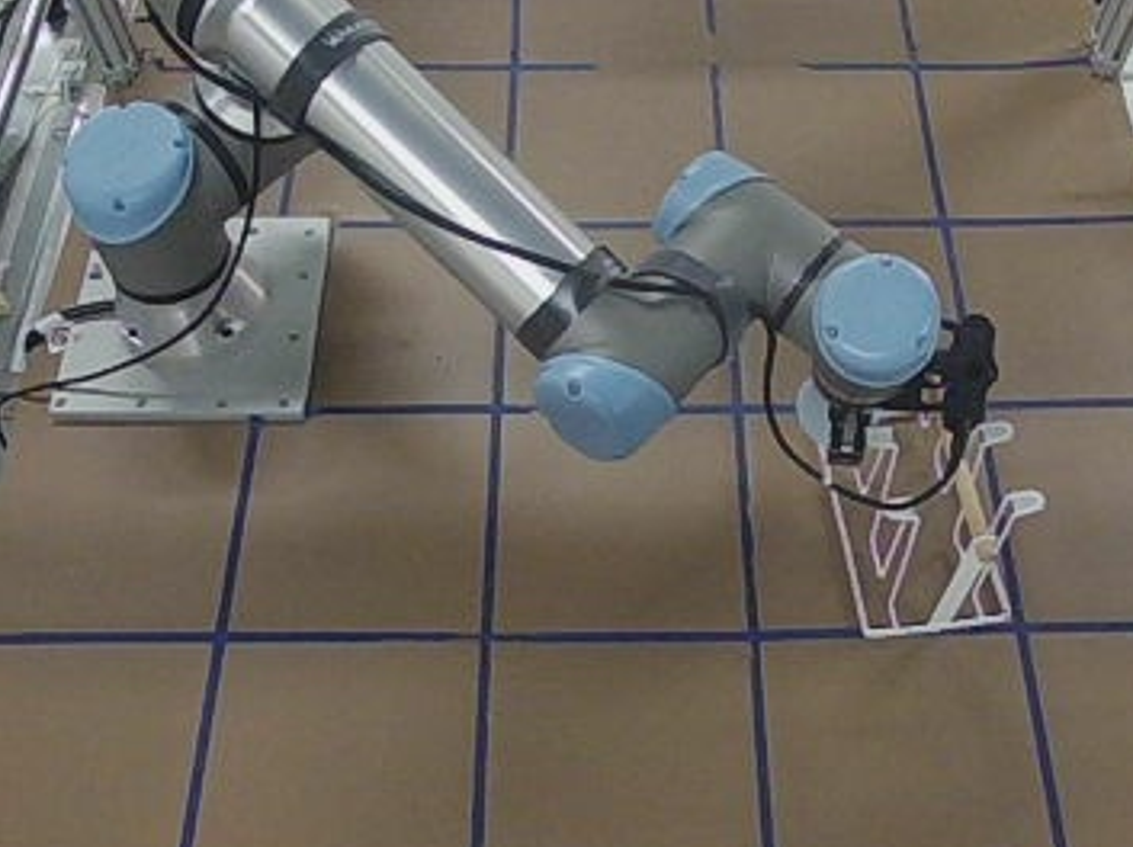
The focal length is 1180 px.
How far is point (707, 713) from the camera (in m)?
1.03
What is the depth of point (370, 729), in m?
1.02
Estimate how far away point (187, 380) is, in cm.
118.4
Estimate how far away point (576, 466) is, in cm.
114.6
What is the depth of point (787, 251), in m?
0.73
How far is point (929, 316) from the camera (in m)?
0.70
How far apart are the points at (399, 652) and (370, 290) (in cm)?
41.1
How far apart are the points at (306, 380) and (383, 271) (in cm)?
15.8
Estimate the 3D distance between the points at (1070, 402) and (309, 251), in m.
0.80
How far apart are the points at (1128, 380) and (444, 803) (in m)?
0.78
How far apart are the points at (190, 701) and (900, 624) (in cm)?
63.1
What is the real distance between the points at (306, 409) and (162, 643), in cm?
26.6
